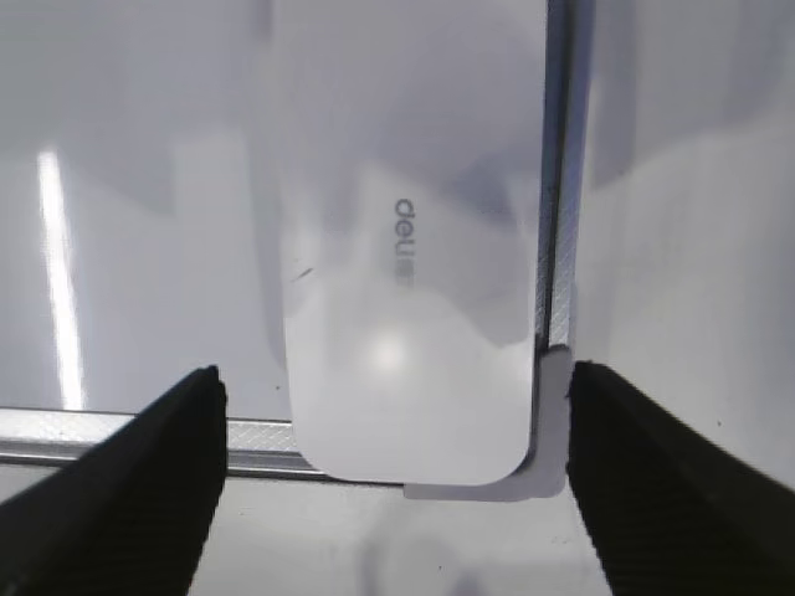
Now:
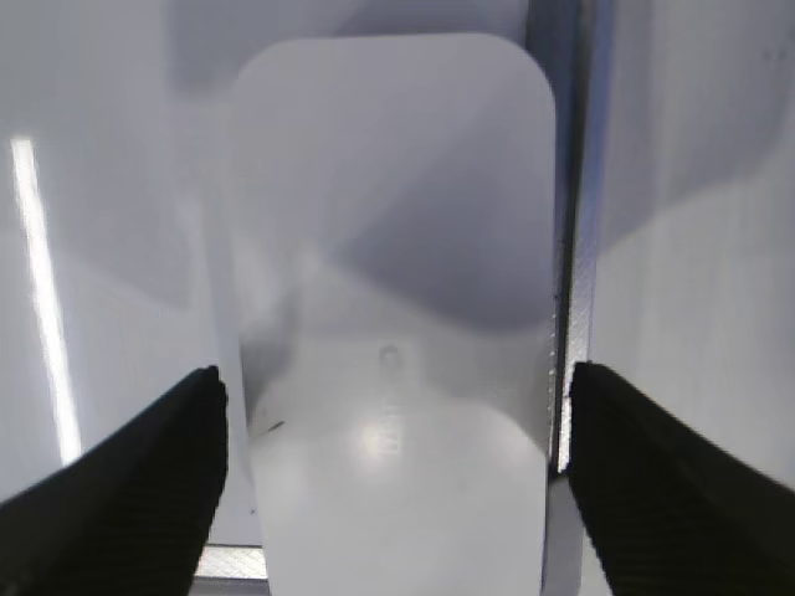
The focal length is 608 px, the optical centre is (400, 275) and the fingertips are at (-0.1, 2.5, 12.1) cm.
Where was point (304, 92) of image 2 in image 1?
out of view
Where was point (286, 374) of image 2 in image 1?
[311, 219]
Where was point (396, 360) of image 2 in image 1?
[409, 208]
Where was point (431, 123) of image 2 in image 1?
out of view
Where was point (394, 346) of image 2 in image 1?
[407, 199]
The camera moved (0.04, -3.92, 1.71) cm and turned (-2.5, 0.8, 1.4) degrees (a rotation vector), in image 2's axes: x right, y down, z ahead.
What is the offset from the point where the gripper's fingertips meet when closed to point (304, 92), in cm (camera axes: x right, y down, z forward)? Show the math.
In image 1: out of view, so can't triangulate
Estimated depth: about 11.0 cm
Right of the camera = (x - centre x) * depth / focal length = (304 - 400) * 11.0 / 608 = -1.7 cm
Down from the camera = (y - centre y) * depth / focal length = (92 - 275) * 11.0 / 608 = -3.3 cm
From the fingertips = (right, down, depth) - fingertips = (-1.7, -3.3, 11.0) - (-0.1, 2.5, 12.1) = (-1.6, -5.8, -1.1) cm
Between the fingers? no
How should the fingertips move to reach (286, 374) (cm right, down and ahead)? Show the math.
In image 1: (311, 219)
Lens distortion: small
Without the rotation = (311, 219) rotated by (2.5, -0.8, -1.4) degrees = (300, 194)
Disparity in y = 194 - 374 = -180 px
Pixels from centre = 194 - 275 = -81 px
Depth = (focal length * move down - pixels from centre * move ahead) / disparity = (608 * (-3.92) - (-81) * 1.71) / (-180) = (-2383.36 - (-138.51)) / (-180) = -2244.85 / (-180) = 12.5 cm
Right of the camera = (x - centre x) * depth / focal length = (286 - 400) * 12.5 / 608 = -2.3 cm
Down from the camera = (y - centre y) * depth / focal length = (374 - 275) * 12.5 / 608 = 2.0 cm
From the fingertips = (right, down, depth) - fingertips = (-2.3, 2.0, 12.5) - (-0.1, 2.5, 12.1) = (-2.2, -0.5, 0.4) cm
Between the fingers? maybe
